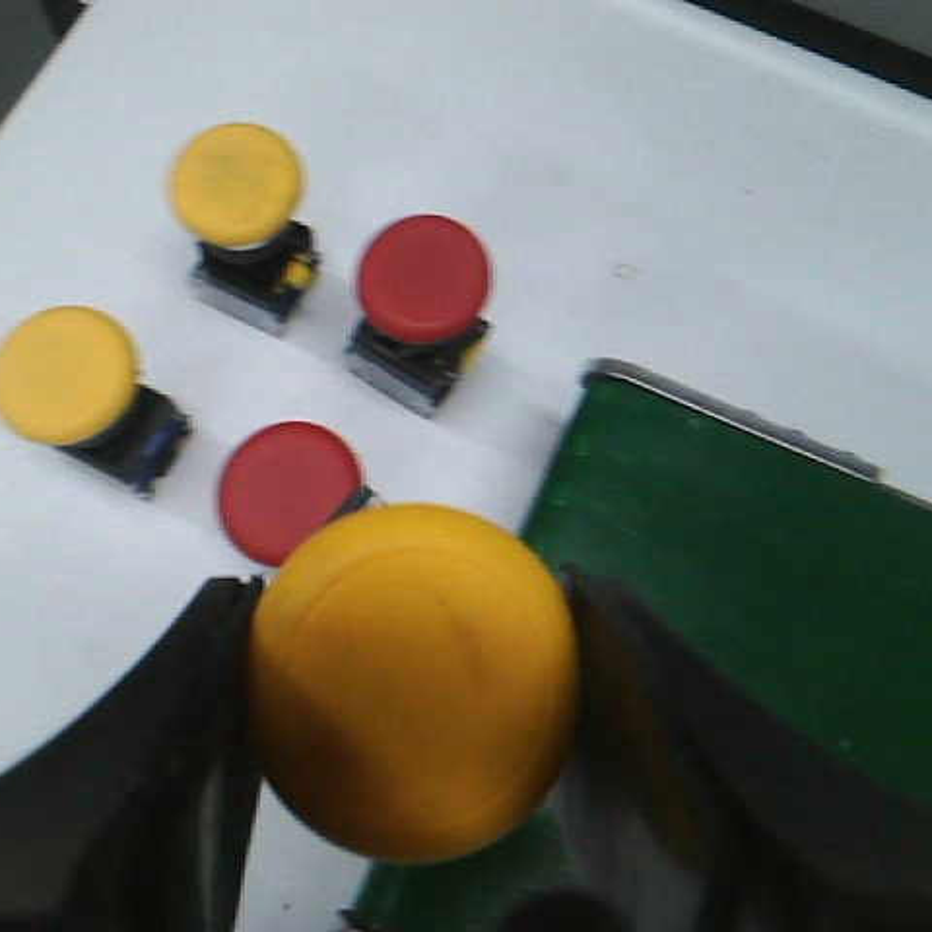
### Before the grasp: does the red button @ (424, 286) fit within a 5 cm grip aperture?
yes

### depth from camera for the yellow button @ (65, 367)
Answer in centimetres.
24.9 cm

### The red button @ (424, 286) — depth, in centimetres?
25.9 cm

